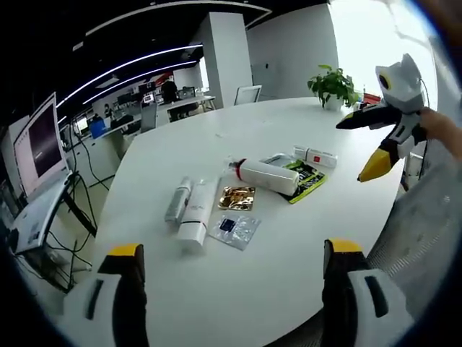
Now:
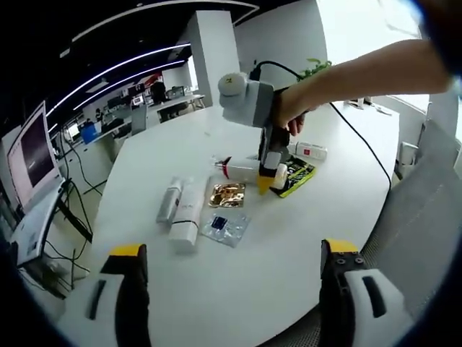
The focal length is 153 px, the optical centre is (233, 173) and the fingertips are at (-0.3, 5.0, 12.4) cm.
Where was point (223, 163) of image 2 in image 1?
[236, 165]
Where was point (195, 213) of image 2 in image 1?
[204, 214]
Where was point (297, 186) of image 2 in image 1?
[306, 192]
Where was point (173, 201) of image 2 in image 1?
[182, 201]
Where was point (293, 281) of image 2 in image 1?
[298, 285]
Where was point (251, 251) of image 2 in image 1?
[259, 254]
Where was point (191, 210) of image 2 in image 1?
[200, 210]
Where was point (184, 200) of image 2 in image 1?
[193, 201]
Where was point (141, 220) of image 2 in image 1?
[149, 218]
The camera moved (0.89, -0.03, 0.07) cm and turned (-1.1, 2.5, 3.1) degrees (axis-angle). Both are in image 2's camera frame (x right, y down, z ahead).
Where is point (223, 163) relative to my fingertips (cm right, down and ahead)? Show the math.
In image 1: (236, 165)
Lens distortion: small
Without the rotation = (236, 165) rotated by (1.1, -2.5, -3.1) degrees = (229, 162)
Parallax in x = 229 - 223 = 6 px, too small to triangulate
Depth ≈ 33.0 cm
Right of the camera ≈ -2.3 cm
Down from the camera ≈ -2.1 cm
From the fingertips = (right, down, depth) - fingertips = (-2.3, -2.1, 33.0) - (-0.3, 5.0, 12.4) = (-2.0, -7.1, 20.6) cm
Would closing now pinch that exact spot? no
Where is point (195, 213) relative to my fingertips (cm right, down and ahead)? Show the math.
In image 1: (204, 214)
Lens distortion: small
Without the rotation = (204, 214) rotated by (1.1, -2.5, -3.1) degrees = (199, 213)
Parallax in x = 199 - 195 = 4 px, too small to triangulate
Depth ≈ 23.6 cm
Right of the camera ≈ -6.2 cm
Down from the camera ≈ 6.5 cm
From the fingertips = (right, down, depth) - fingertips = (-6.2, 6.5, 23.6) - (-0.3, 5.0, 12.4) = (-5.9, 1.5, 11.2) cm
Would closing now pinch that exact spot? no
